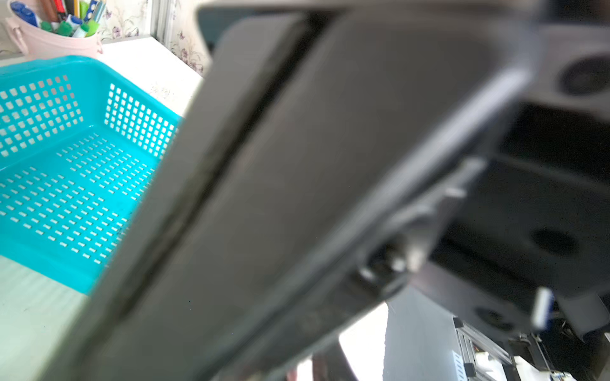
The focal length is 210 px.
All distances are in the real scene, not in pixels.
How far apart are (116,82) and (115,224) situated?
218 mm

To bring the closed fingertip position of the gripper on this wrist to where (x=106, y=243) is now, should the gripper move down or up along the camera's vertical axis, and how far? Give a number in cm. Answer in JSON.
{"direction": "down", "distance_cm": 2.6}

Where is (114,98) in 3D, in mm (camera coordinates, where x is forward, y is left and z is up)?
(367, 320, 144)

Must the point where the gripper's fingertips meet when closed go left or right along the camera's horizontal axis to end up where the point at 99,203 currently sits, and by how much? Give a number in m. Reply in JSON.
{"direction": "left", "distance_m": 0.315}

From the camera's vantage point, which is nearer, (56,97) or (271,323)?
(271,323)

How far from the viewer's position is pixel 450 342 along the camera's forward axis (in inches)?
24.98

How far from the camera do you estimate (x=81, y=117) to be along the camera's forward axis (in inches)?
14.43

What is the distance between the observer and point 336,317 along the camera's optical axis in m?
0.05

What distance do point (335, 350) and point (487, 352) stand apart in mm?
985

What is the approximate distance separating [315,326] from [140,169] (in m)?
0.46

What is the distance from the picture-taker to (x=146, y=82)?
0.52 meters

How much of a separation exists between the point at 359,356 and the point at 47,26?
1.845 ft

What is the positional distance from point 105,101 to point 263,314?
499 mm

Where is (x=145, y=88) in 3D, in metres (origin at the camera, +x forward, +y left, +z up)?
(0.505, 0.369, 0.221)

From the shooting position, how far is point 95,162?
360mm

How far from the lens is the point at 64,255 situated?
282 mm

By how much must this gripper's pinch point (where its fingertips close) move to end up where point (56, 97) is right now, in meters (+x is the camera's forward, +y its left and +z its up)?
(0.226, 0.369, 0.177)

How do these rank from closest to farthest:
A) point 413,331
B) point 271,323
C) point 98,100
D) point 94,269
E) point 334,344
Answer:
point 271,323
point 334,344
point 94,269
point 98,100
point 413,331

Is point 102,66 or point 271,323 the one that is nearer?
point 271,323

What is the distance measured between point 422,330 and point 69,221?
79.8cm

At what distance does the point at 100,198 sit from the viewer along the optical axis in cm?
33.8

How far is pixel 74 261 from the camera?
28.5 centimetres

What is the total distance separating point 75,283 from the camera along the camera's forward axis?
0.668 feet

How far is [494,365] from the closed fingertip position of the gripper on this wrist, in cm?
97.9

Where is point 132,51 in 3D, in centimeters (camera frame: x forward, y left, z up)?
(54.3, 42.9, 32.4)

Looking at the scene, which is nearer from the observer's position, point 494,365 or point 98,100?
point 98,100

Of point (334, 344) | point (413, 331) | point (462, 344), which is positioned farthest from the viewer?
point (462, 344)
